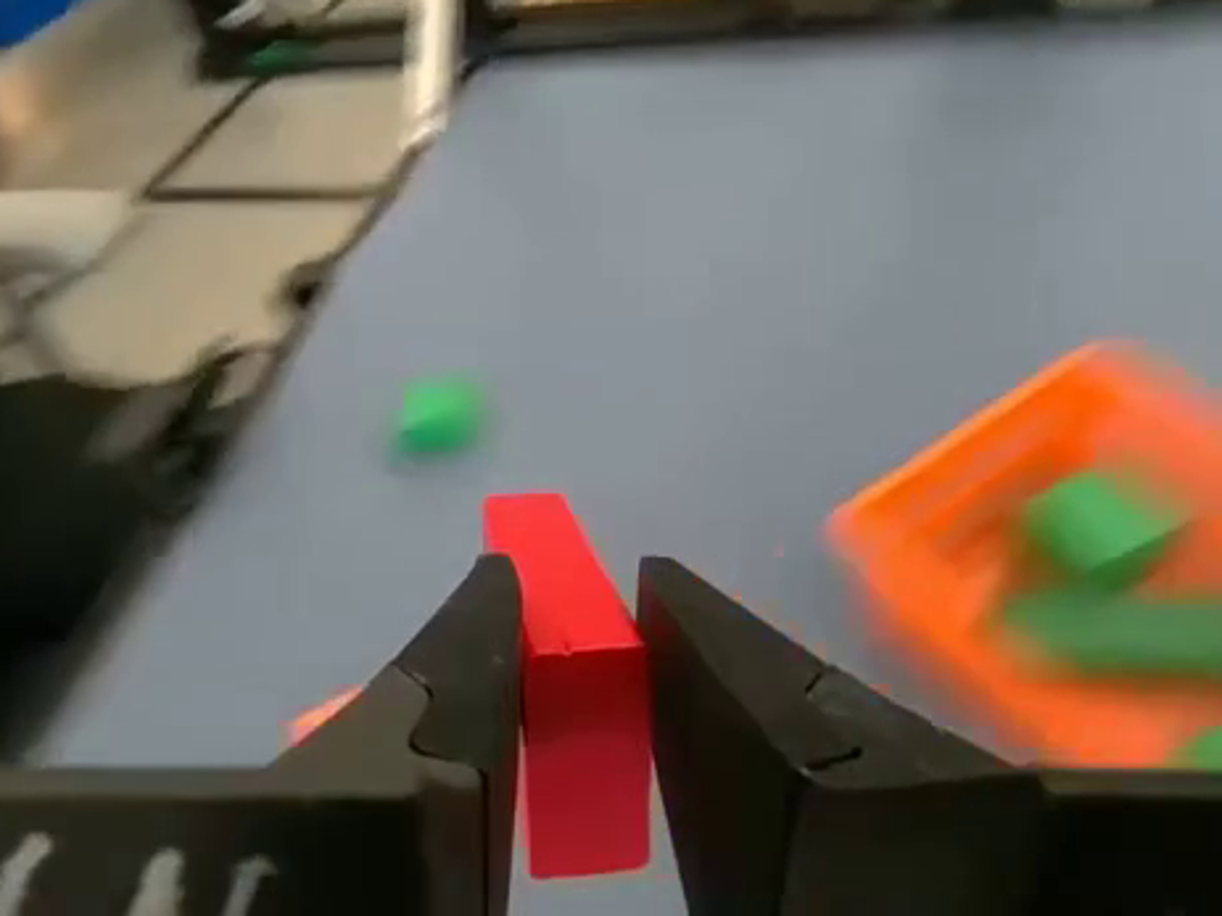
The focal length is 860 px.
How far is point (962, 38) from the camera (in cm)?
54.1
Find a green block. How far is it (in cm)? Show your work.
Pixel: (1096, 523)
Endpoints: (1066, 573), (1126, 483)
Size in the image = sqrt((1126 - 1066)^2 + (573 - 483)^2) = 108 px
Real size ≈ 3.4 cm
Depth = focal length * real size / size in the image = 860 * 3.4 / 108 = 27.1 cm
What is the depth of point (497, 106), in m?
0.618
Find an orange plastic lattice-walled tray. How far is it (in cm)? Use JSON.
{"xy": [1107, 410], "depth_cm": 27.1}
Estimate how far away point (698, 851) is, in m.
0.079
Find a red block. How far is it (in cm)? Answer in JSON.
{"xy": [584, 655], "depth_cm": 8.9}
